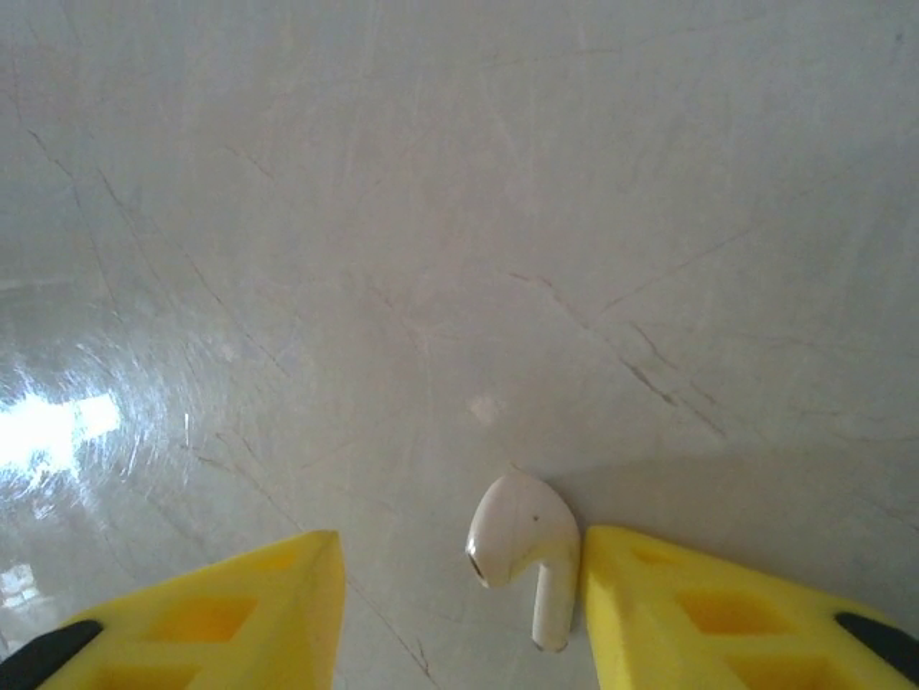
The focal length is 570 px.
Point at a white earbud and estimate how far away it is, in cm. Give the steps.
Position in the image: (524, 525)
Edges: (483, 497), (573, 600)
Size in pixels = √((573 − 483)² + (600 − 497)²) = 137 px
True size ≈ 2.2 cm
Distance = focal length × true size ÷ size in pixels = 570 × 2.2 ÷ 137 = 9.2 cm
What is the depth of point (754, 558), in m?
0.079
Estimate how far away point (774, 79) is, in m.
0.068
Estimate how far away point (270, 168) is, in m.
0.118
